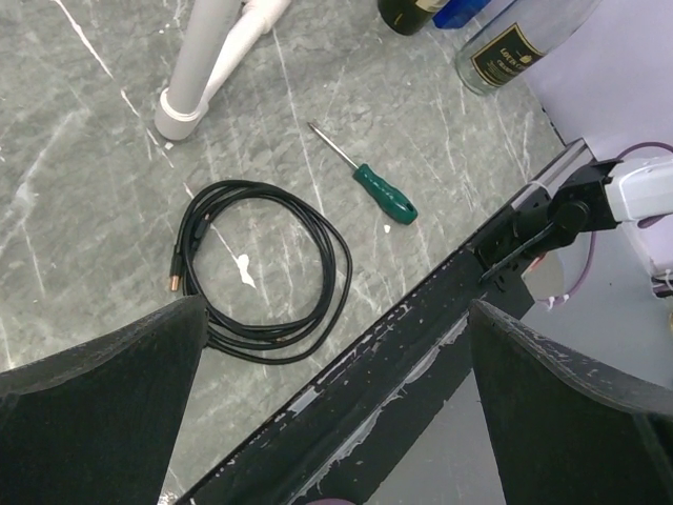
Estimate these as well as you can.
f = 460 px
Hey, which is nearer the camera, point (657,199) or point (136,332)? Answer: Point (136,332) is in front.
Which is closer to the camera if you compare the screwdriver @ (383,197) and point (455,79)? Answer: The screwdriver @ (383,197).
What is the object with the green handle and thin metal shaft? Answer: A screwdriver
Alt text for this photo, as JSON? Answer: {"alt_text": "A robot gripper's view of a coiled black cable and a green-handled screwdriver, with bottles nearby"}
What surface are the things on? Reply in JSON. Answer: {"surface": "grey marble-patterned surface with white veins"}
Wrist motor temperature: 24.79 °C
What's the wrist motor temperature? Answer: The wrist motor temperature is 24.79 °C.
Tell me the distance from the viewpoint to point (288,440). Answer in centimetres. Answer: It's about 40.6 cm away.
